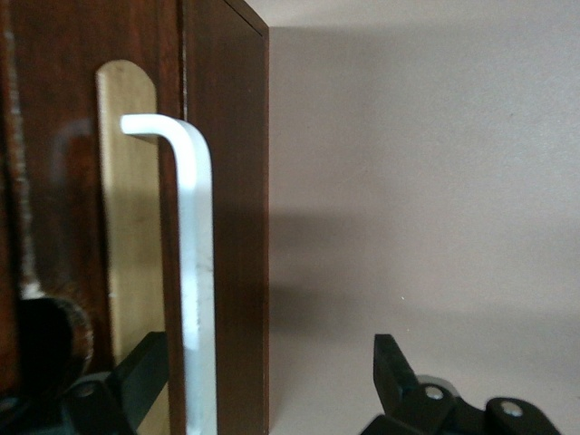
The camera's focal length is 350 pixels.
Prompt: Give me the depth of the white bar at pixel (195, 272).
Response: 130 mm

Prompt: Is the separation between the point at (334, 125) and the camera under 470 mm? (Y/N)
Response: Y

Prompt: what is distance of the point at (99, 285) to the camera
Response: 127 mm

Prompt: What is the range offset of the point at (365, 16) behind the point at (115, 262)?
Response: 113 mm

Prompt: Is the separation between the point at (92, 317) and the camera under 90 mm? (Y/N)
Response: N

Prompt: Find the depth of the point at (384, 224).
Response: 258 mm

Prompt: How far from the camera would you say the point at (197, 64) is?
Response: 179 mm

